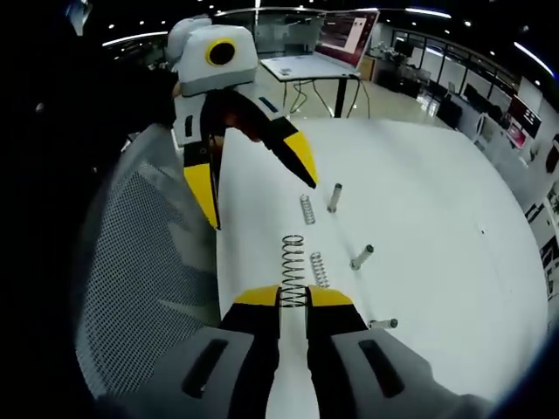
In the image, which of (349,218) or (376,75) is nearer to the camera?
(349,218)

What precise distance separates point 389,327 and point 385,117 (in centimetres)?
282.3

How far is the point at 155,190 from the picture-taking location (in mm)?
218

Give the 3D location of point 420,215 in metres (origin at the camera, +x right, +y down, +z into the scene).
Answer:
(0.266, 0.015, 0.300)

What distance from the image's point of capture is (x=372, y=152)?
420 millimetres

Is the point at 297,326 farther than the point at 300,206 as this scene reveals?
No

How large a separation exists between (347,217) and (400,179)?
186mm

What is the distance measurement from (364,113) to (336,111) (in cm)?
187.8

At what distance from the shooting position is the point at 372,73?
3311 millimetres

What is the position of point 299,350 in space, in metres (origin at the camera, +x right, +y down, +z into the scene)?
(0.015, 0.177, 0.178)

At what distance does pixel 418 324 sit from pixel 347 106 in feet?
8.850

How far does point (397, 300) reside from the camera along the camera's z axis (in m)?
0.209

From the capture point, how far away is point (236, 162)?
0.391 m

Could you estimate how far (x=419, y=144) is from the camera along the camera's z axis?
470mm

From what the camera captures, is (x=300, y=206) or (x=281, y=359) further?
(x=300, y=206)

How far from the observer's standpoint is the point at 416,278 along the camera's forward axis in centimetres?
22.6

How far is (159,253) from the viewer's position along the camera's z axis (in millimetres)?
194
